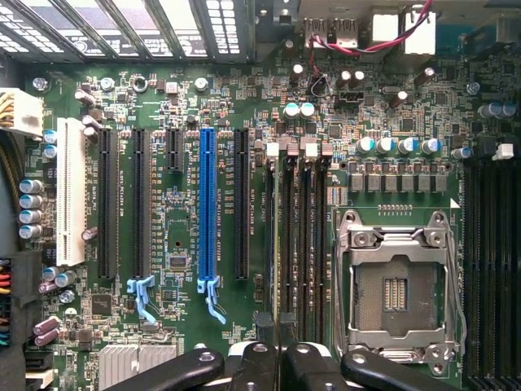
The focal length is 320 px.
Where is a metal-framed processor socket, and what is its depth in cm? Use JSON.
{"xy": [394, 284], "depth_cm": 20.0}
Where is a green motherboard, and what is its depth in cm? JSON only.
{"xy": [184, 213], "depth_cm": 20.1}
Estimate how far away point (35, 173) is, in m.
0.20
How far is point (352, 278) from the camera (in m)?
0.20
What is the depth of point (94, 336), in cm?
20.0
